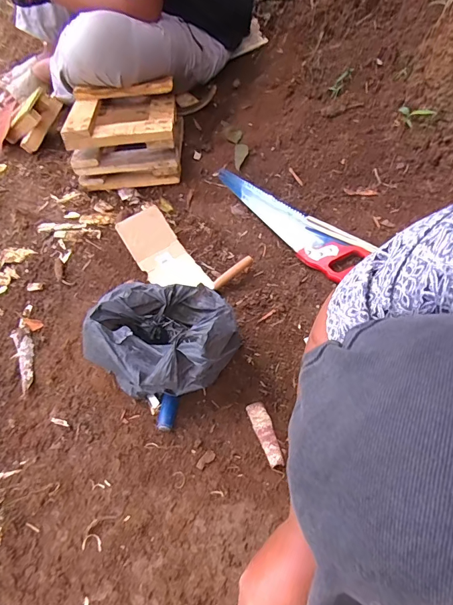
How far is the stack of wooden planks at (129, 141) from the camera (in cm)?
96.3
